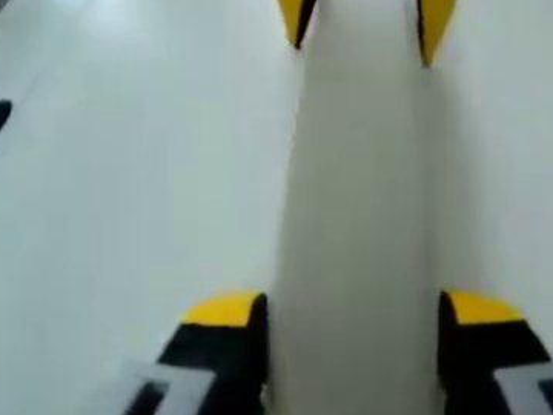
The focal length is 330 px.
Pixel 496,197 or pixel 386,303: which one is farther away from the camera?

pixel 496,197

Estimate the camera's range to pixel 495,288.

110 mm

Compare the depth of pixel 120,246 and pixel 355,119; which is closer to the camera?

pixel 355,119

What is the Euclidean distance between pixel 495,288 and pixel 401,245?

56 mm

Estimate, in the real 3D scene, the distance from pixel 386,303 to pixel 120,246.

134 mm

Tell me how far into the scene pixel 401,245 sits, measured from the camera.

98 mm

